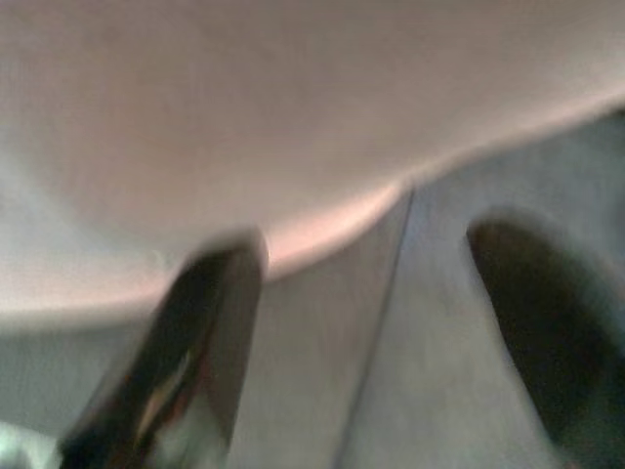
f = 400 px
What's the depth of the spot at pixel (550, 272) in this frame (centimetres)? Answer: 7.1
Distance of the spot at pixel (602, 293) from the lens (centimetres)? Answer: 6.2
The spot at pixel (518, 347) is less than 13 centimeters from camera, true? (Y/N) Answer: Y
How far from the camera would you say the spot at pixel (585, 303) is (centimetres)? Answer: 6.2
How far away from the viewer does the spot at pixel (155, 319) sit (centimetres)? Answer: 5.9
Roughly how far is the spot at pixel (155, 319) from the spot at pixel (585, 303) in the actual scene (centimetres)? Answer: 6.8
